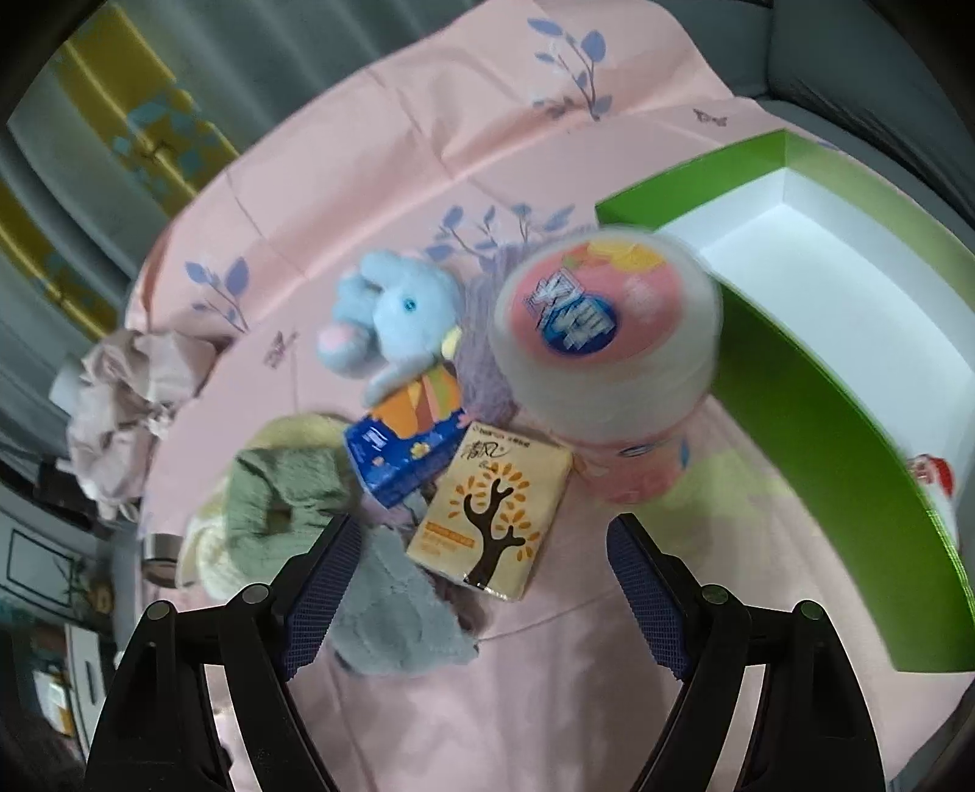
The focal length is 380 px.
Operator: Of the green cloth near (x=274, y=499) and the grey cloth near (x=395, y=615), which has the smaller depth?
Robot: The grey cloth
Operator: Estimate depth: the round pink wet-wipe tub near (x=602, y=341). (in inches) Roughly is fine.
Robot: 3 in
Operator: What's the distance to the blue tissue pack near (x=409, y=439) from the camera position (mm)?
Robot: 188 mm
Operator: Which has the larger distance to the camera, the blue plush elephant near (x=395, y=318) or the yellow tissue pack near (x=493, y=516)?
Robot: The blue plush elephant
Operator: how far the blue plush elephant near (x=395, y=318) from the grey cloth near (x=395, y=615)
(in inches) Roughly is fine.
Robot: 6 in
